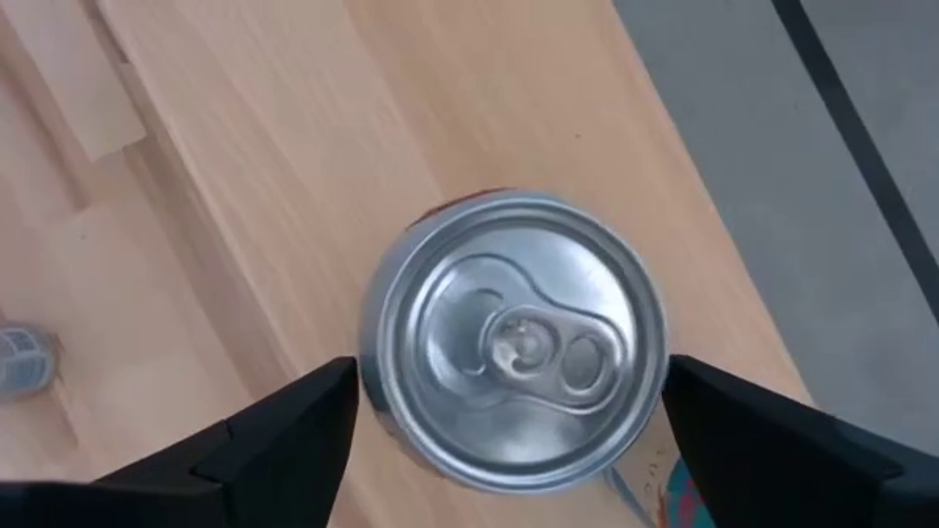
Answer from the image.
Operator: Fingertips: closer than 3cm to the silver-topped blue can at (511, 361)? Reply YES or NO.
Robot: YES
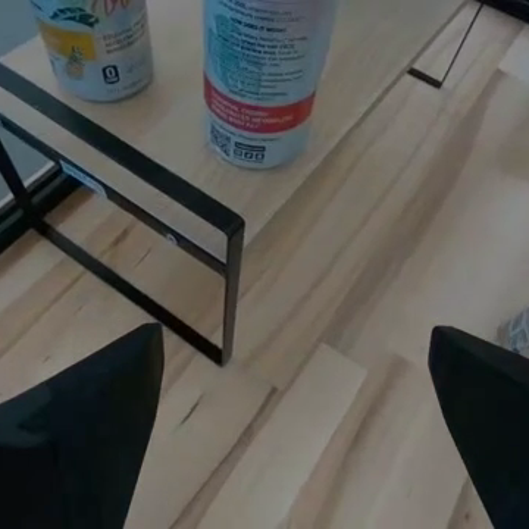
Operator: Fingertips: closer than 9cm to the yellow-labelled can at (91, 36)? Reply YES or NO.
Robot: NO
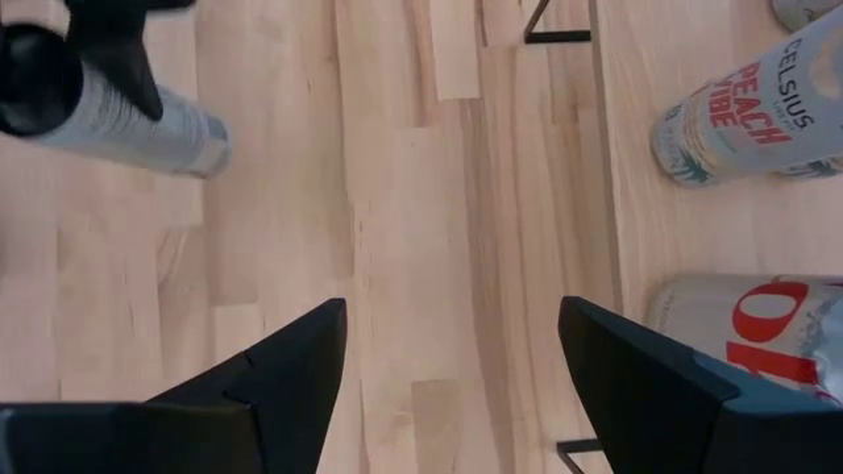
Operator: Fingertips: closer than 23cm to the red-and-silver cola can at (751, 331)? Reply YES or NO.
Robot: YES
